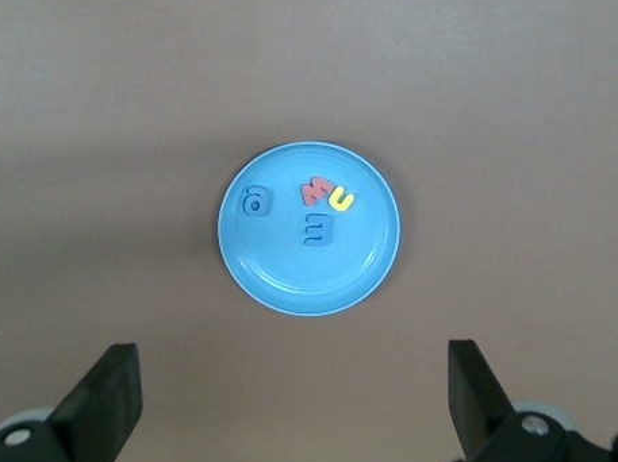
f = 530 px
Q1. How far is the blue plate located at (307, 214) from my fingertips?
A) 131.1 centimeters
B) 23.8 centimeters
C) 42.0 centimeters
D) 74.2 centimeters
A1. C

